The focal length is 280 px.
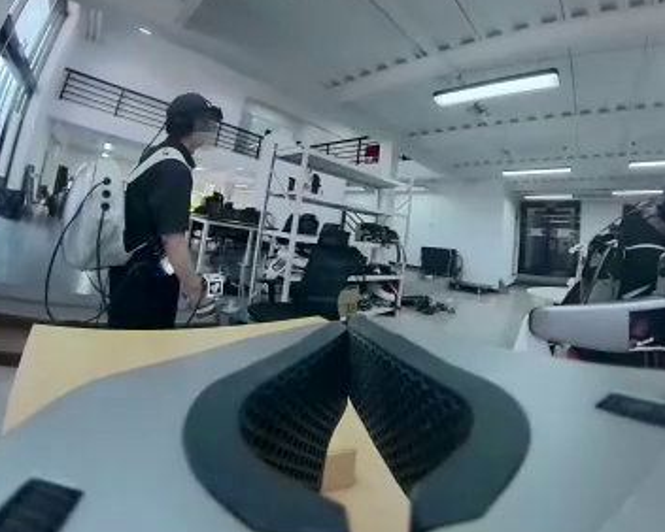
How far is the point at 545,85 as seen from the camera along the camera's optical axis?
1656 millimetres

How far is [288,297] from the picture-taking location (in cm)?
264.5

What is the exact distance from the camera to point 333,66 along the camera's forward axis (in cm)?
248.1

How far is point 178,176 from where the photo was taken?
0.99m

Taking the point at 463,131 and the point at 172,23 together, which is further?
the point at 463,131

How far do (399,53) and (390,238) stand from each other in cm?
219.7

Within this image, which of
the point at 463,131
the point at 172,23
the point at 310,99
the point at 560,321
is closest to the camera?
the point at 560,321

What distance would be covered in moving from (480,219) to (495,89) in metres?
3.71

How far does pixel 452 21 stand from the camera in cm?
155.6

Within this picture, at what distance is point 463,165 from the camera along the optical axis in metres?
4.78

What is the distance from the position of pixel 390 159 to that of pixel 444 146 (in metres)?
1.13

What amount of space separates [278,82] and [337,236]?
178.0 centimetres

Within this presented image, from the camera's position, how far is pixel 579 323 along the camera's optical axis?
17.2cm

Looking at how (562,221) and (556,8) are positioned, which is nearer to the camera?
(556,8)

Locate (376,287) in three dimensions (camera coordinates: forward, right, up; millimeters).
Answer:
(3846, 583, -296)

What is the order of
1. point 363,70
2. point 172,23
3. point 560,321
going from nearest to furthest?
point 560,321 < point 172,23 < point 363,70

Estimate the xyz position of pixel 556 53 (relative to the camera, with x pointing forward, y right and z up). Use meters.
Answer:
(1.544, 1.915, 1.641)

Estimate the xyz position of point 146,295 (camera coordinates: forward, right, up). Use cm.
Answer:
(110.8, -76.4, -15.5)

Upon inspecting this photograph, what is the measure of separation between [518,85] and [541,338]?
8.323 feet

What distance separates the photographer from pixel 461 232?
547.6 cm

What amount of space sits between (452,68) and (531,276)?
5428mm

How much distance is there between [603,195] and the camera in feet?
14.53

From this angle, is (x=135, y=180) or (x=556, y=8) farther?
(x=556, y=8)
